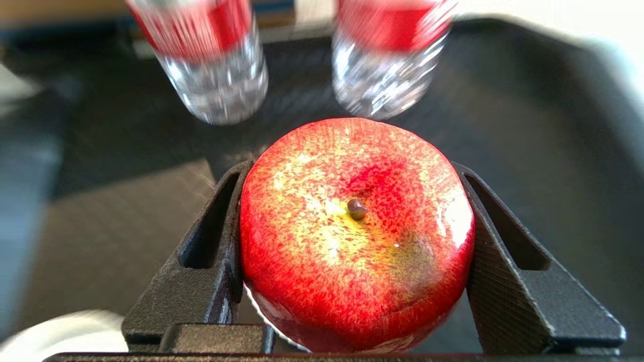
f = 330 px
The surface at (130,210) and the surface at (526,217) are 25 centimetres apart.
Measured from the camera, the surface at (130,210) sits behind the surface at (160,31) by 4 centimetres.
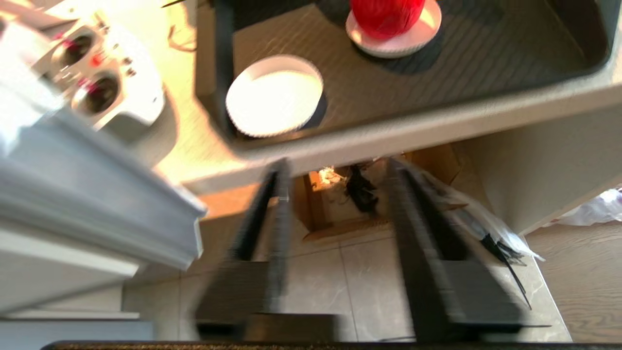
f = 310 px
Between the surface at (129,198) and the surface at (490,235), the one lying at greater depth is the surface at (490,235).
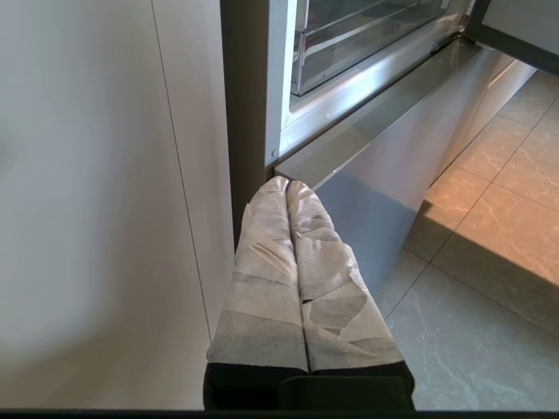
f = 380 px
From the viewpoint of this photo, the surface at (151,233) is 36 centimetres away.
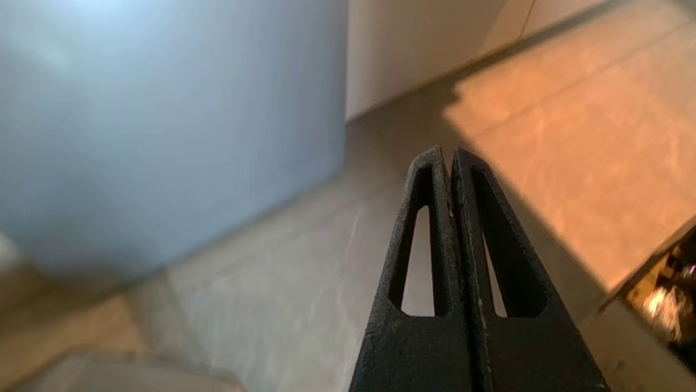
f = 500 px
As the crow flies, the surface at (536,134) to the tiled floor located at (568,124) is 11 centimetres.
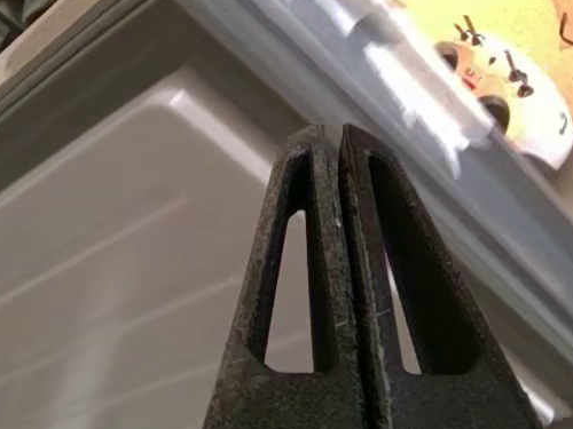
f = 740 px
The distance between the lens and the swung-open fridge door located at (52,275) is 38 centimetres.
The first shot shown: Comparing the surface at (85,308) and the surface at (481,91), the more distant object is the surface at (481,91).
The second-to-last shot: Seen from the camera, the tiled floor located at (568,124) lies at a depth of 133 centimetres.
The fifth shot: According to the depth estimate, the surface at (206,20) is 24 centimetres from the camera.
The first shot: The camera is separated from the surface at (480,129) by 23 centimetres.
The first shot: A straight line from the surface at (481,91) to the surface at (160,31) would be 22 centimetres long.
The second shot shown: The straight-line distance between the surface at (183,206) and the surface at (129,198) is 8 centimetres.
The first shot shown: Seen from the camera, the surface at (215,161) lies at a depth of 23 centimetres.
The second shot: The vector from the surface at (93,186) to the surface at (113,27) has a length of 27 centimetres.
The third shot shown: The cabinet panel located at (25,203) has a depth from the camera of 24 centimetres.
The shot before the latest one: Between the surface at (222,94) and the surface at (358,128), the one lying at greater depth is the surface at (358,128).
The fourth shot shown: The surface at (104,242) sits 95 centimetres from the camera.
